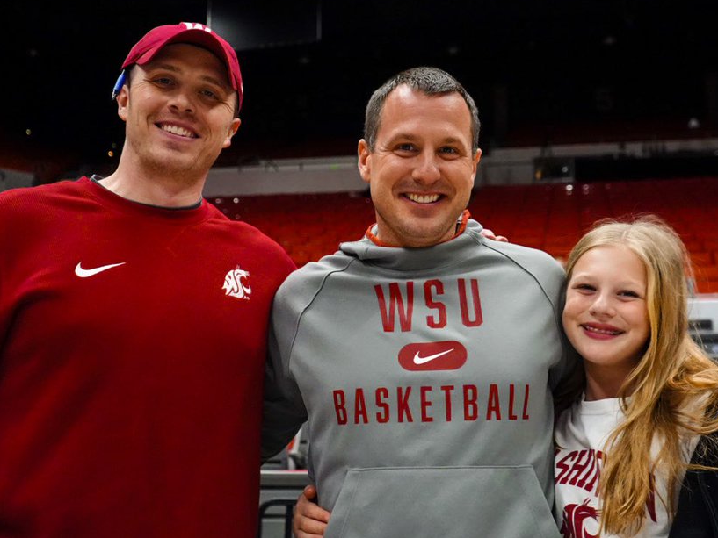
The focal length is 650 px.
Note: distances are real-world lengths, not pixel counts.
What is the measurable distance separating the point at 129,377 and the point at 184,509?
10.1 inches

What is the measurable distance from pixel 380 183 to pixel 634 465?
719 millimetres

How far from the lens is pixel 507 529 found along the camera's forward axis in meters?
1.14

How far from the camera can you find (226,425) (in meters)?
1.28

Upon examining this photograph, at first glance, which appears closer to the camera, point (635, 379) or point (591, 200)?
point (635, 379)

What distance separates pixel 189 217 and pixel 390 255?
449 millimetres

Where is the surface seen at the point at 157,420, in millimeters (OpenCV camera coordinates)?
(-361, 274, 1228)

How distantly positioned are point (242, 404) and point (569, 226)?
9.52 meters

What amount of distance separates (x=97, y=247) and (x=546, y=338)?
0.89 metres

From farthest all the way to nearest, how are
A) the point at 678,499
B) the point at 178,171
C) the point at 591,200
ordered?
the point at 591,200
the point at 178,171
the point at 678,499

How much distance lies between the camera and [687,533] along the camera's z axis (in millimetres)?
1099

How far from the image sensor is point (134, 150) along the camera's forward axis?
4.66ft

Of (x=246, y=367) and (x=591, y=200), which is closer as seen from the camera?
(x=246, y=367)

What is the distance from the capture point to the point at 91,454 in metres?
1.20

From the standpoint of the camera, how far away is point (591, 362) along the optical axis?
4.41 feet

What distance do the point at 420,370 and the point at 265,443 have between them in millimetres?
504

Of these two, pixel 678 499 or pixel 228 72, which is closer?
pixel 678 499

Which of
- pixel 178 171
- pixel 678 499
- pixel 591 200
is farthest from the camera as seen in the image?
pixel 591 200

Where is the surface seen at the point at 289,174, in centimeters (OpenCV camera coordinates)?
(-151, -209, 1444)

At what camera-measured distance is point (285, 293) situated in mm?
1397

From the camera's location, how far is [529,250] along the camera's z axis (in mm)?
1376

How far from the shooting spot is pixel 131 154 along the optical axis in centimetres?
143

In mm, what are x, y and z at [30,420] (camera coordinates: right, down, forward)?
(-575, 266, 1215)
